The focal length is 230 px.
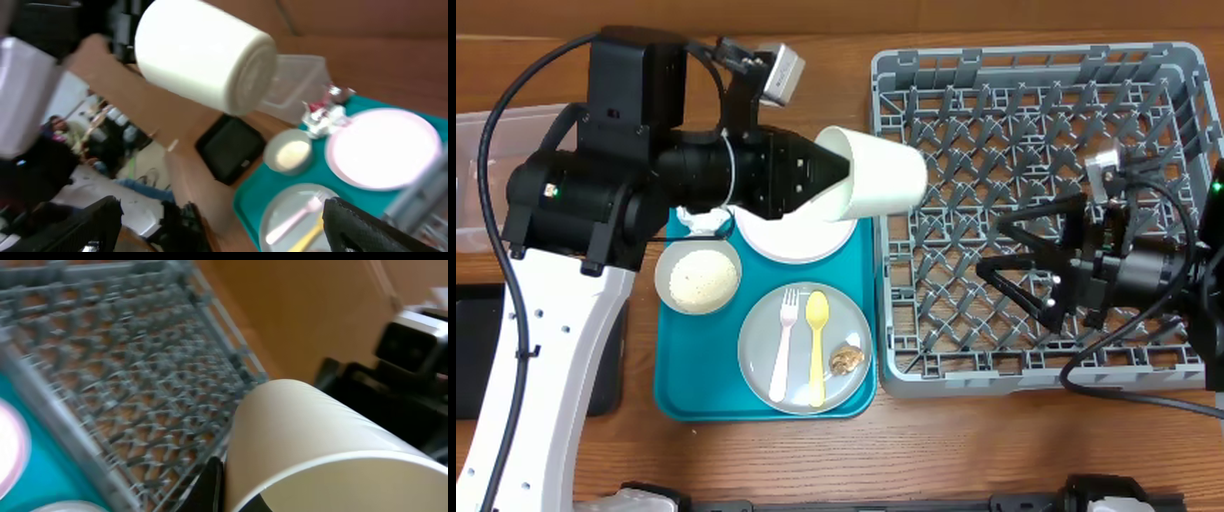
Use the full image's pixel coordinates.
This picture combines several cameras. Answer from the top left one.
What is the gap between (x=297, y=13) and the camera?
0.905 meters

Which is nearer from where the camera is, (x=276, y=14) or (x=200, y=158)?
(x=200, y=158)

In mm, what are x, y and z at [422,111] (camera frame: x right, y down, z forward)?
(399, -26, 447)

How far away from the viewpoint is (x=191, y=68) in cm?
13.7

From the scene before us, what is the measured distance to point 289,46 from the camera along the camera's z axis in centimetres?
96.5

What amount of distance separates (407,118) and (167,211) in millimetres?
521

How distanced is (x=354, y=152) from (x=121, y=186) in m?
0.477

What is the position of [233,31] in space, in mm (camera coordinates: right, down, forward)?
(7, -54, 130)

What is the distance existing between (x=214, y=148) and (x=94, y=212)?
2.434 ft

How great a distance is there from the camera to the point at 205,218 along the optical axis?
628 mm

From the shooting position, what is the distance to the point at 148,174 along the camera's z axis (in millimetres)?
2971

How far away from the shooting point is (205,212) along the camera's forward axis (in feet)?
2.108

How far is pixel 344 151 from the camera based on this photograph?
0.486 m

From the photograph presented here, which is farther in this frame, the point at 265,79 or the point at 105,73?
the point at 105,73

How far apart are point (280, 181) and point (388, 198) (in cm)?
21.7

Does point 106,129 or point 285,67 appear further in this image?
point 106,129

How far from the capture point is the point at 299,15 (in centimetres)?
90.4
